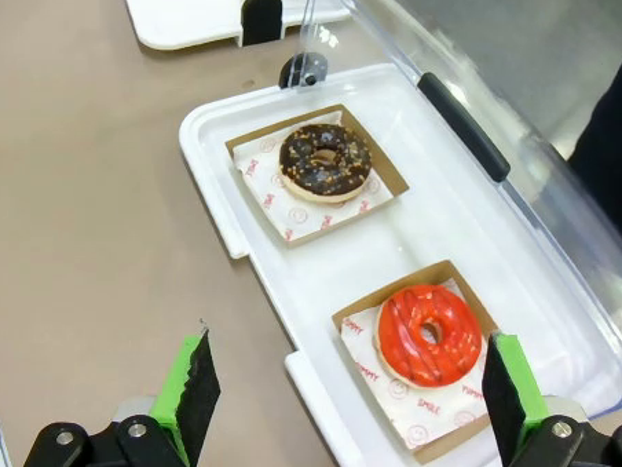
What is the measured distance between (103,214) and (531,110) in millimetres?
2062

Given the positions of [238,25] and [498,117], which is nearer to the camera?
[498,117]

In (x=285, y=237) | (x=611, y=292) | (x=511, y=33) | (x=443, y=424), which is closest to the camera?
(x=611, y=292)

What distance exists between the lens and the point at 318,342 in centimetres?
42.1

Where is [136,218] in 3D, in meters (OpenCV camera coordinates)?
(-0.170, -0.013, 0.466)

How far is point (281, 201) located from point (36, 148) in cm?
28.3

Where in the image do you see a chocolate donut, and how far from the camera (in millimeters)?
(326, 159), 491 millimeters

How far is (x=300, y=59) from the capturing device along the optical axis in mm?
509

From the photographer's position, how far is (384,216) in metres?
0.50

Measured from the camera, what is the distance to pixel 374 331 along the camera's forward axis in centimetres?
41.6

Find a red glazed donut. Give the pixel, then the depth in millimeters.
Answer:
(428, 334), 411 millimeters

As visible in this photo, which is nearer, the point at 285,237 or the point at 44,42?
the point at 285,237

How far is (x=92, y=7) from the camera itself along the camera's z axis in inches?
24.34

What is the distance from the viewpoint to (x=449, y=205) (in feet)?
1.70

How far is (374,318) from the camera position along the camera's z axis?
0.42 meters

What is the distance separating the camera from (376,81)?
0.58 meters

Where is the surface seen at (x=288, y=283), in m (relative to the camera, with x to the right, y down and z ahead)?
(-0.020, 0.044, 0.445)

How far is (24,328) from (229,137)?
27.9 centimetres
